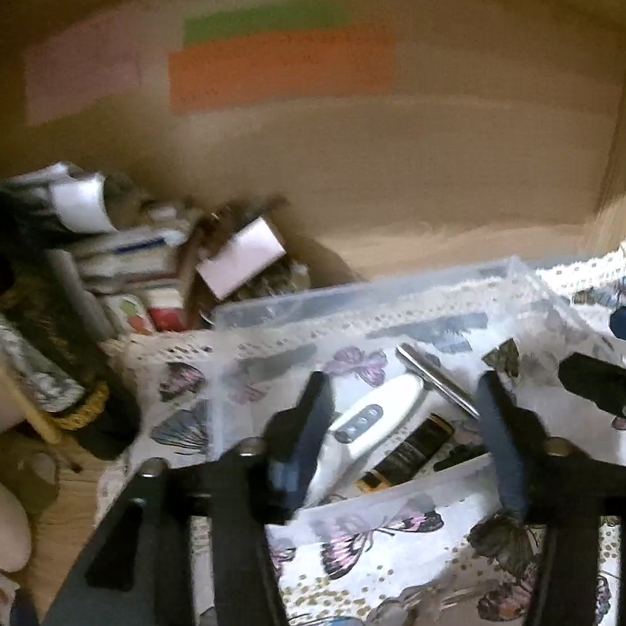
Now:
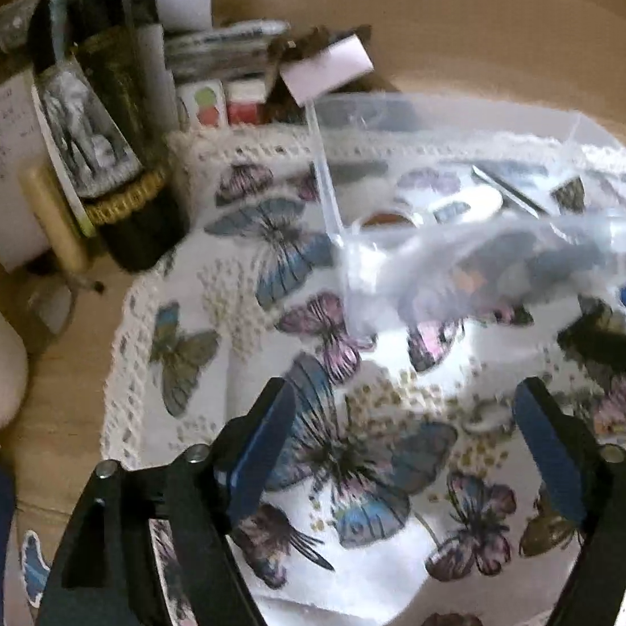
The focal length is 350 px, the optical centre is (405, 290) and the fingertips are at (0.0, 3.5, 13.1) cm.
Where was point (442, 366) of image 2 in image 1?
[351, 573]
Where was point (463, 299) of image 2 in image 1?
[374, 509]
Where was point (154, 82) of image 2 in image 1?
[78, 299]
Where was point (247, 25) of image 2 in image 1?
[149, 232]
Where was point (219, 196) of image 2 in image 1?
[163, 392]
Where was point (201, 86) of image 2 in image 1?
[120, 299]
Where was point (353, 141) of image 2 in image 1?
[273, 335]
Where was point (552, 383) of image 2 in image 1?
[457, 580]
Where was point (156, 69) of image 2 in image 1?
[75, 288]
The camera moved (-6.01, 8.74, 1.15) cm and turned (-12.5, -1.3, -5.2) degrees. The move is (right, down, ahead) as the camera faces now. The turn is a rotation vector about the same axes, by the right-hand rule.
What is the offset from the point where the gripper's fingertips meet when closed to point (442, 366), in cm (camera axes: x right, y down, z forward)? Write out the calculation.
In image 1: (351, 573)
Lens distortion: too large to triangulate
Depth by eye ≈ 17.6 cm
Right of the camera = (x - centre x) × depth / focal length = (442 - 405) × 17.6 / 350 = 1.9 cm
Down from the camera = (y - centre y) × depth / focal length = (366 - 290) × 17.6 / 350 = 3.8 cm
From the fingertips = (right, down, depth) - fingertips = (1.9, 3.8, 17.6) - (0.0, 3.5, 13.1) = (1.9, 0.3, 4.5) cm
Between the fingers? no
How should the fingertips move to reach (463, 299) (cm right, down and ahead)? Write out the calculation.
In image 1: (374, 509)
Lens distortion: too large to triangulate
Depth by eye ≈ 18.0 cm
Right of the camera = (x - centre x) × depth / focal length = (463 - 405) × 18.0 / 350 = 3.0 cm
Down from the camera = (y - centre y) × depth / focal length = (299 - 290) × 18.0 / 350 = 0.5 cm
From the fingertips = (right, down, depth) - fingertips = (3.0, 0.5, 18.0) - (0.0, 3.5, 13.1) = (3.0, -3.0, 4.9) cm
Between the fingers? no
